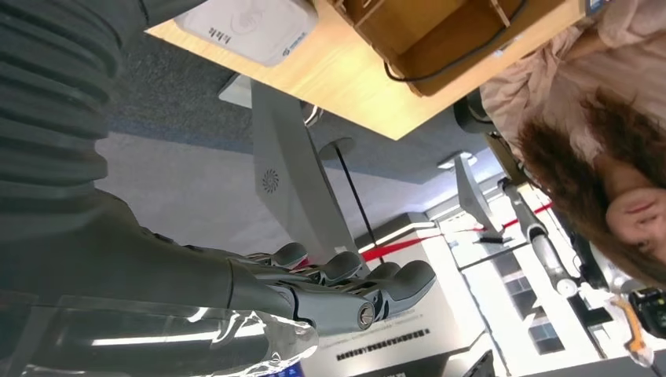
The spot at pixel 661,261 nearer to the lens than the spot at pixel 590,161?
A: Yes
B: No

A: Yes

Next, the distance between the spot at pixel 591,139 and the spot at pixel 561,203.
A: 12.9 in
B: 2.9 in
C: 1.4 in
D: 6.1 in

D: 6.1 in

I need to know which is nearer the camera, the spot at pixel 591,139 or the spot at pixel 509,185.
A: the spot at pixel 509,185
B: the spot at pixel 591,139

B: the spot at pixel 591,139

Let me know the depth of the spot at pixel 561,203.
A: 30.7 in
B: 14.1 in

A: 30.7 in

